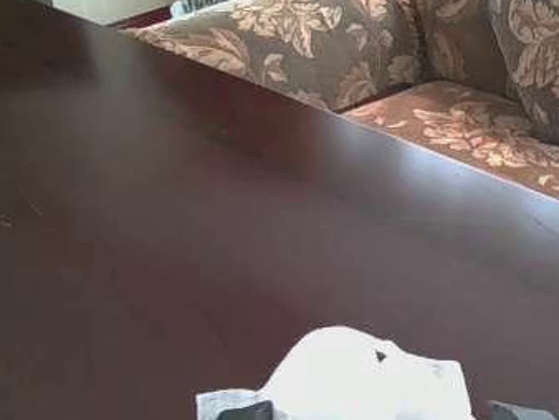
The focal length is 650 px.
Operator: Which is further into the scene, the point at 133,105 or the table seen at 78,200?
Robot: The point at 133,105, it's more distant.
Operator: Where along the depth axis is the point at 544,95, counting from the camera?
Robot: It's 113.5 centimeters away.
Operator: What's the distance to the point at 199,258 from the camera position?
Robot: 31.6 centimeters.
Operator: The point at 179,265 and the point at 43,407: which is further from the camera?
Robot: The point at 179,265 is the more distant one.
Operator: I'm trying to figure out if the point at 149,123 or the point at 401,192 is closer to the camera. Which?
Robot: The point at 401,192 is closer to the camera.
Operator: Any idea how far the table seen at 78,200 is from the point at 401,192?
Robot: Best guess: 17.5 centimeters.
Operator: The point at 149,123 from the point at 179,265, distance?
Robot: Best guess: 15.2 centimeters.
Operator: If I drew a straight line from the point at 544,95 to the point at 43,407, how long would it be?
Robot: It's about 108.8 centimeters.
